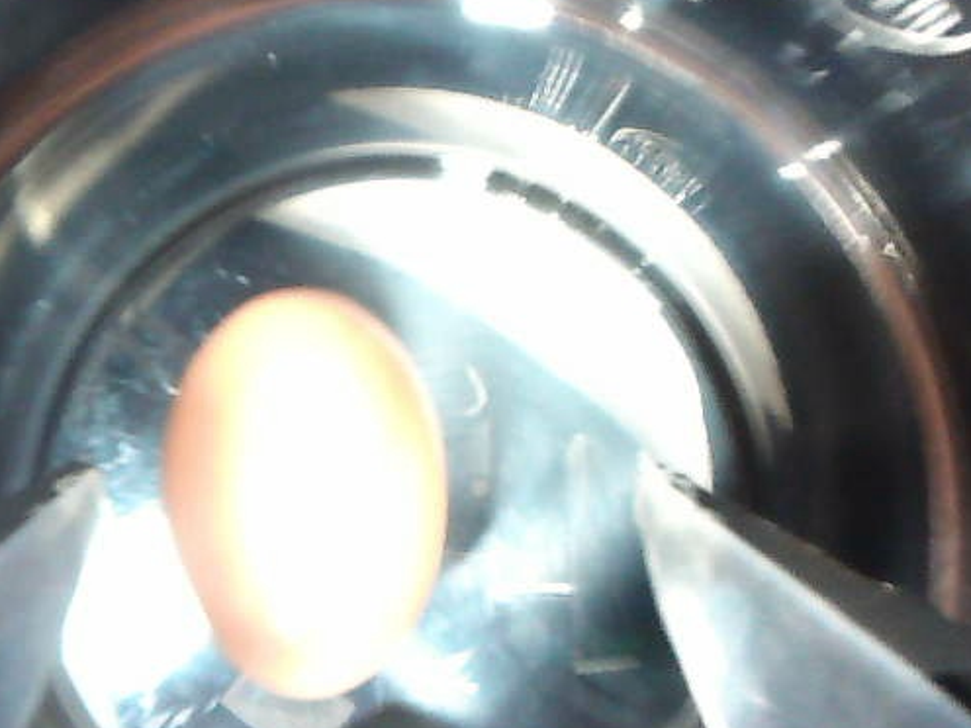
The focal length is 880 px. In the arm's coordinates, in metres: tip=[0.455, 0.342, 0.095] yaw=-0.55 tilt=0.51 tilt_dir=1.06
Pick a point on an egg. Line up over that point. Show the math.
Egg: pixel (302, 453)
Spot straight below the gripper: (384, 482)
Error right in the picture: about -0.011 m
Error up in the picture: about 0.005 m
Picture right, in the arm's axes = (cos(yaw), sin(yaw)) = (cos(-0.55), sin(-0.55)) = (0.853, -0.523)
Picture up, in the arm's axes = (-sin(yaw), cos(yaw)) = (0.523, 0.853)
Move = error right * picture right + error up * picture up = -0.011 * (0.853, -0.523) + 0.005 * (0.523, 0.853) = (-0.007, 0.010) m
New position = tip + move = (0.455, 0.342) + (-0.007, 0.010) = (0.448, 0.352) m
Length of the move = sqrt((-0.007)^2 + 0.010^2) = 0.012 m
Lined up before the move (within 0.02 m)? 0.012 < 0.02, so yes
